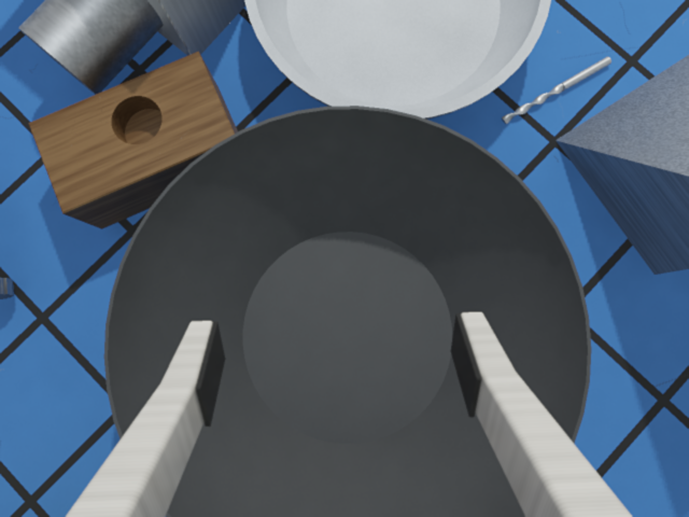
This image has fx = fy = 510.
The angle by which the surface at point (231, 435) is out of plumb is 41°.
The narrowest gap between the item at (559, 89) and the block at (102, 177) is 10.4 centimetres.
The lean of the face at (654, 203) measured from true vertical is 0°.
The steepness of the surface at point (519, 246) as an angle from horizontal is 54°.
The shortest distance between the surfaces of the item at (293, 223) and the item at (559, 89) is 5.0 centimetres.
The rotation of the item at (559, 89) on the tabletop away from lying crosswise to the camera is 30°.
